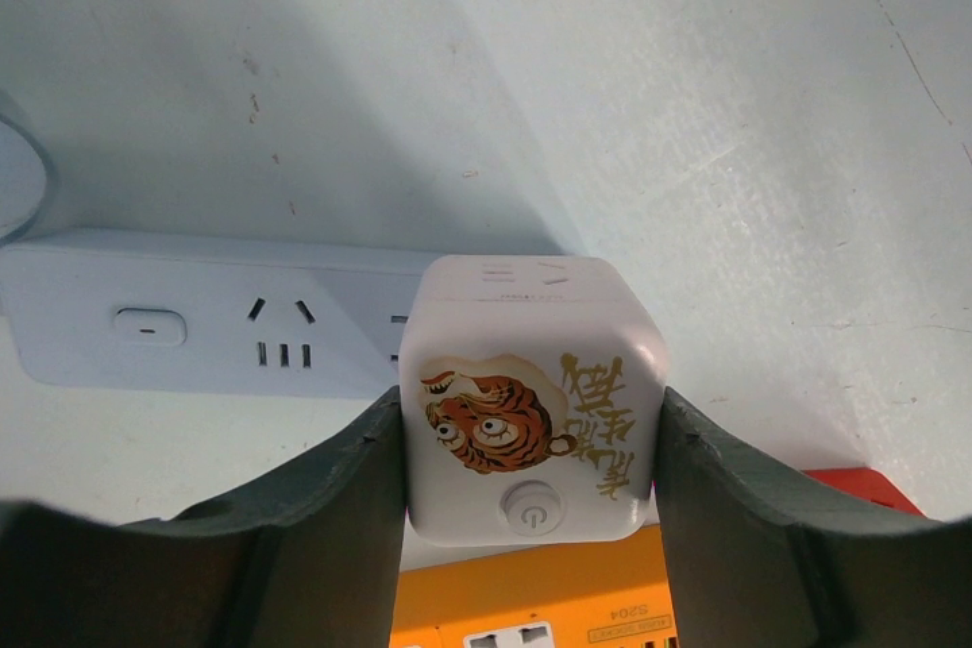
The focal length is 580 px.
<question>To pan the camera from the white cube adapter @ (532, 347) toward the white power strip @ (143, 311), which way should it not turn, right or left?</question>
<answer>right</answer>
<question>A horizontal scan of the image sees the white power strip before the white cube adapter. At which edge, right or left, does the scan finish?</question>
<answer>right</answer>
